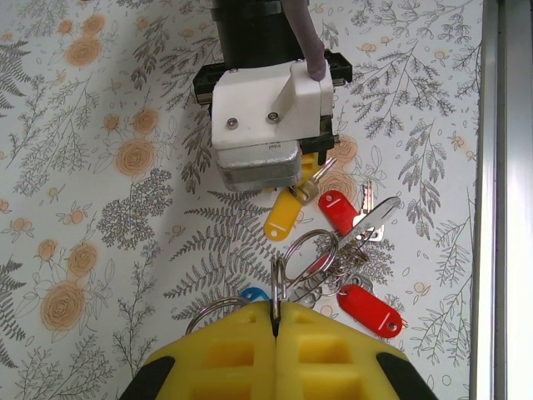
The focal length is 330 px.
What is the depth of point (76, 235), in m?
0.299
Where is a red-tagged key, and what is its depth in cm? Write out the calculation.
Location: (360, 303)
Edges: (362, 322), (378, 298)
Size in pixels = √((378 − 362)² + (322 − 298)²) = 29 px
True size ≈ 2.1 cm
Depth = focal length × true size / size in pixels = 330 × 2.1 / 29 = 23.9 cm
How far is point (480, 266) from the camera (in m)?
0.243
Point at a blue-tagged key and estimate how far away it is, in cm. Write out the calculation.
Location: (252, 293)
Edges: (241, 294), (266, 294)
Size in pixels = 266 − 241 = 25 px
True size ≈ 2.0 cm
Depth = focal length × true size / size in pixels = 330 × 2.0 / 25 = 26.4 cm
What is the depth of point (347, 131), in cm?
29.7
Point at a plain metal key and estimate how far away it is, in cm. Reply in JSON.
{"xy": [310, 191], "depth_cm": 27.8}
